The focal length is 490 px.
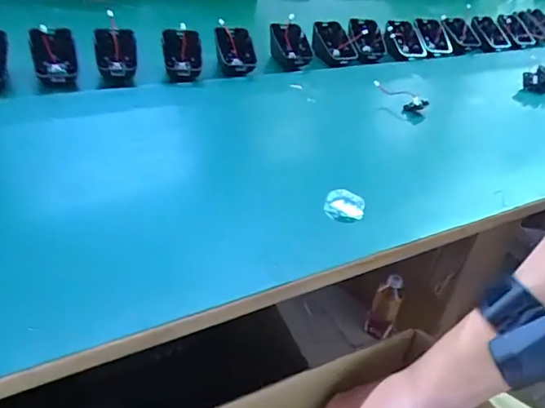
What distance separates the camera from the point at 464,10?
127.4 cm

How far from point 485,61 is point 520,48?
0.108 metres

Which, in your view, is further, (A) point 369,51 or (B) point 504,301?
(A) point 369,51

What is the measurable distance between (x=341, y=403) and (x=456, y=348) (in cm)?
10.2

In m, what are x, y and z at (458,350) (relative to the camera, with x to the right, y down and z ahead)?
(0.136, 0.107, 0.355)

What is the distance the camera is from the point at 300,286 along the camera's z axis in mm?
319

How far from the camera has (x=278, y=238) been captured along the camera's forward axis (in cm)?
71.6

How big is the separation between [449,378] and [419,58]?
490mm

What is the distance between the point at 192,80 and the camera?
0.539 metres

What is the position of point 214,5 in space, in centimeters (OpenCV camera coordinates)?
(-11.7, -40.3, 98.9)

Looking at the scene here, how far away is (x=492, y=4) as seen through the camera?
1.303 m

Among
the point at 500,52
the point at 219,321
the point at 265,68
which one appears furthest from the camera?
the point at 500,52

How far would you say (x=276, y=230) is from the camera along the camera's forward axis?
2.313 ft

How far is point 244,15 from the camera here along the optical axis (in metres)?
1.033

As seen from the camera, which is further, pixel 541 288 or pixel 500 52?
pixel 500 52

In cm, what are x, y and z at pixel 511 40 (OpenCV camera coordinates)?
(38.8, -26.5, 78.9)

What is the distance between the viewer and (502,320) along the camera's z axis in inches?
13.40

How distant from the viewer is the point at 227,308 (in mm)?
296

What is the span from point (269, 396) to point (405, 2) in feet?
3.655

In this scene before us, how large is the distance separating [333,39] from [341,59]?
4.3 centimetres

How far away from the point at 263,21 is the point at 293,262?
1.926 ft

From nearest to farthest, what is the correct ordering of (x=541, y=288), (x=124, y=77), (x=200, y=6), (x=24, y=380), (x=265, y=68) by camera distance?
(x=24, y=380)
(x=541, y=288)
(x=124, y=77)
(x=265, y=68)
(x=200, y=6)

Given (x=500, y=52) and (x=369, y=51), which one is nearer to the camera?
(x=369, y=51)
